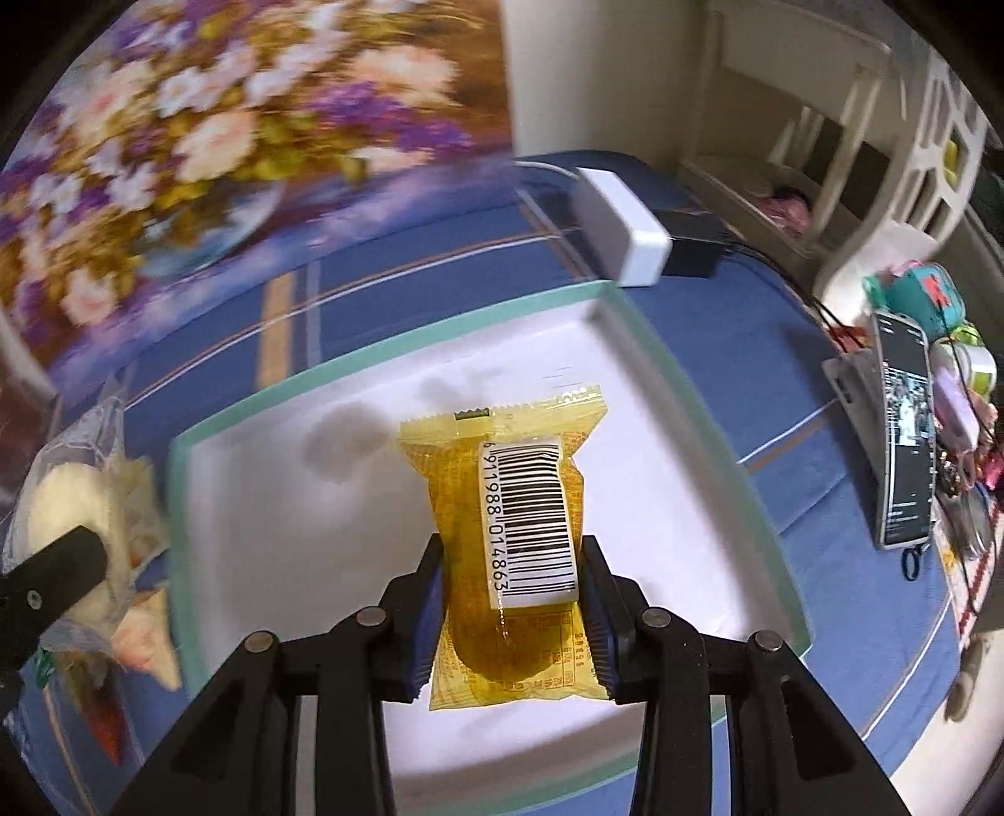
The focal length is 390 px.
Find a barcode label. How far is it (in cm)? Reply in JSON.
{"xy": [524, 511], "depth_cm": 9.9}
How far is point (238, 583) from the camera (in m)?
0.163
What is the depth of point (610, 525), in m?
0.176
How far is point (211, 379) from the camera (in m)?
0.229
